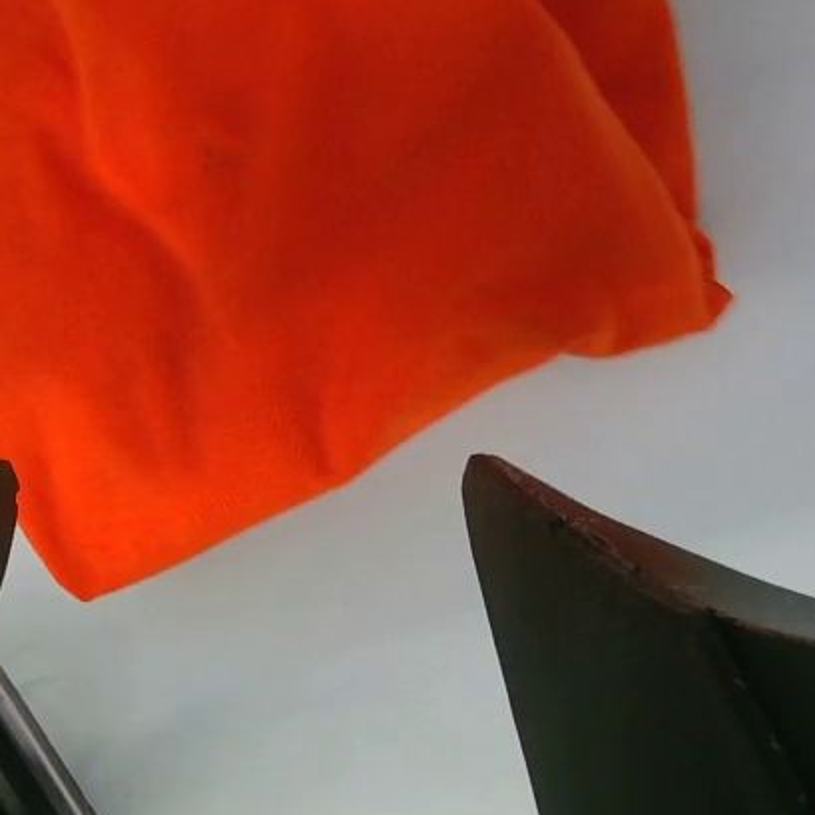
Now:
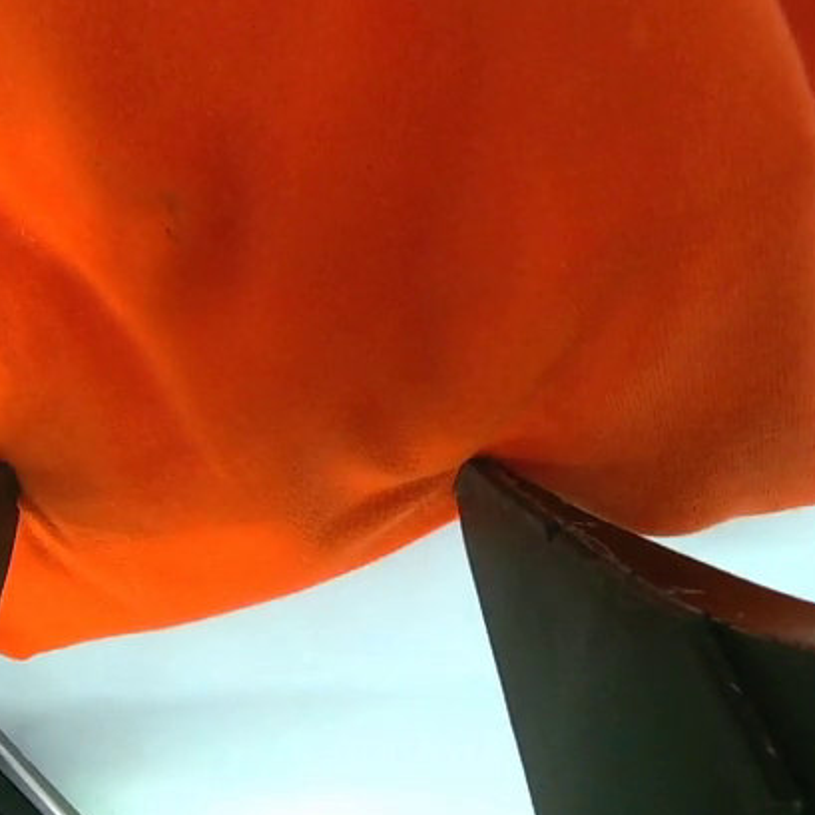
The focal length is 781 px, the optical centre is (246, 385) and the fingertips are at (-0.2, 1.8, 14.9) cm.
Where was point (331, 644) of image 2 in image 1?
[344, 604]
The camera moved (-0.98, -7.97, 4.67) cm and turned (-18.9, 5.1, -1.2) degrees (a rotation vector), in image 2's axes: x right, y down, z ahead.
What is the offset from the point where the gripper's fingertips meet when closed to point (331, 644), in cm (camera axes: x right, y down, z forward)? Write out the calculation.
Match in image 1: (344, 604)
Lens distortion: small
Without the rotation = (344, 604) rotated by (18.9, -5.1, 1.2) degrees = (269, 341)
Disparity in y = 341 − 644 = -303 px
Pixels from centre = 341 − 385 = -44 px
Depth = (focal length × move down − pixels from centre × move ahead) / disparity = (781 × (-7.97) − (-44) × 4.67) / (-303) = (-6224.57 − (-205.48)) / (-303) = -6019.09 / (-303) = 19.9 cm
Right of the camera = (x − centre x) × depth / focal length = (331 − 246) × 19.9 / 781 = 2.2 cm
Down from the camera = (y − centre y) × depth / focal length = (644 − 385) × 19.9 / 781 = 6.6 cm
From the fingertips = (right, down, depth) − fingertips = (2.2, 6.6, 19.9) − (-0.2, 1.8, 14.9) = (2.4, 4.8, 5.0) cm
Between the fingers? no
